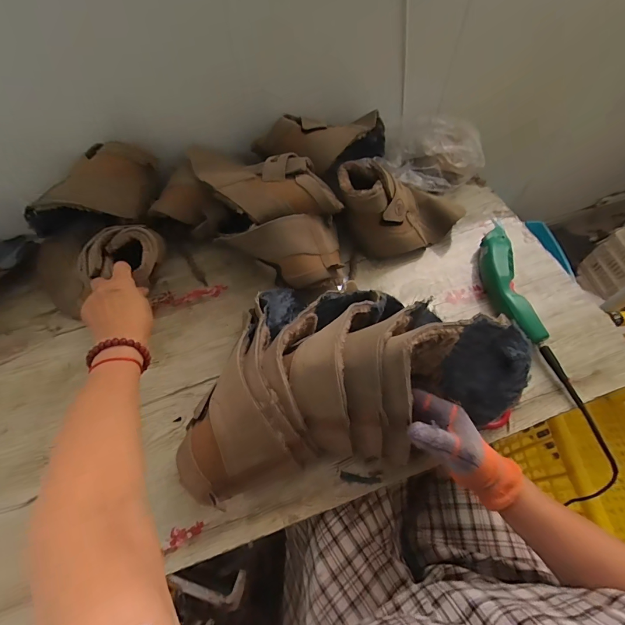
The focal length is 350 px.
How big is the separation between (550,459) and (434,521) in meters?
0.329

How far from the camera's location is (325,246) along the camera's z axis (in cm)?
54.6

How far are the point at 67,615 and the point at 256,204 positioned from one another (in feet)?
1.538

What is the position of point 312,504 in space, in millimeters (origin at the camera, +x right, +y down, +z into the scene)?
(0, 235, 433)

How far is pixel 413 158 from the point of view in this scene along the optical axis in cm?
71.8

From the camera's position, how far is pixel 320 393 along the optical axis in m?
0.359

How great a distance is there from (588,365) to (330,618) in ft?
1.594

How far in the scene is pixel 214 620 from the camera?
777mm

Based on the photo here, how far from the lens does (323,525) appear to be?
1.449ft

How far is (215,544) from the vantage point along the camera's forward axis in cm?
41.2

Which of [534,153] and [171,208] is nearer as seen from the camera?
[171,208]

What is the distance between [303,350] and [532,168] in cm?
134.0

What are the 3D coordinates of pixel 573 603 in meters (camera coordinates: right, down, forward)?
(0.201, 0.223, 0.271)

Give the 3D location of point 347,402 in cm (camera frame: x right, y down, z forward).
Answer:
(3.7, 9.4, 36.7)

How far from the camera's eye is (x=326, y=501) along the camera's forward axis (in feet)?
1.430

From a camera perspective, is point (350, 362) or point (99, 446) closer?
point (99, 446)

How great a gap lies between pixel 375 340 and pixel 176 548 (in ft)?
1.109

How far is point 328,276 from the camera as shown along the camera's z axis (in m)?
0.528

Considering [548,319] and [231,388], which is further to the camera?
[548,319]

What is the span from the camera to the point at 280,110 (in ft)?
2.506

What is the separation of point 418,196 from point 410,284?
0.176 meters

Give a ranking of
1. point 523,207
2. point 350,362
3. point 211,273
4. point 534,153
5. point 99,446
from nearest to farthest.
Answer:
1. point 99,446
2. point 350,362
3. point 211,273
4. point 534,153
5. point 523,207

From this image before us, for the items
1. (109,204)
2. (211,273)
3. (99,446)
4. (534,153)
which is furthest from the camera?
(534,153)
